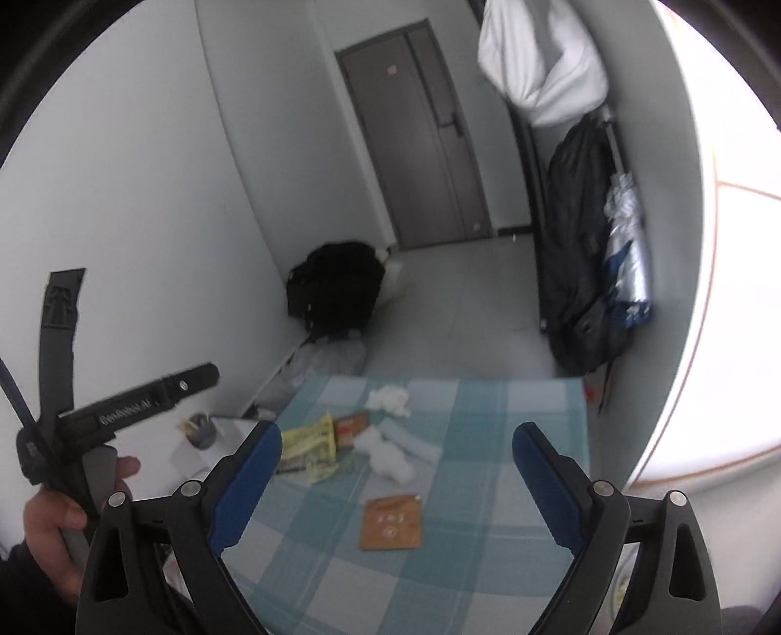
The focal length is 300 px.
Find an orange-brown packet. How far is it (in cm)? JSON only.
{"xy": [391, 523], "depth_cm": 26.4}
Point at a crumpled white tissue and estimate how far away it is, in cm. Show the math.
Position in the image: (388, 399)
Edge pixels: (367, 397), (408, 402)
Size in pixels = √((408 − 367)² + (402 − 397)²) = 41 px
Physical size ≈ 5.5 cm
Depth = focal length × physical size ÷ size in pixels = 300 × 5.5 ÷ 41 = 40.2 cm
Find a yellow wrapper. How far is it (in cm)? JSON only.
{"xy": [310, 442], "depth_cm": 37.5}
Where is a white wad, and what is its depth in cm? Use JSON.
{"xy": [391, 457], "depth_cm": 31.6}
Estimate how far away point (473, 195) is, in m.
2.19
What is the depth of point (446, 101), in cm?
177.3
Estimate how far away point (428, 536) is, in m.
0.24
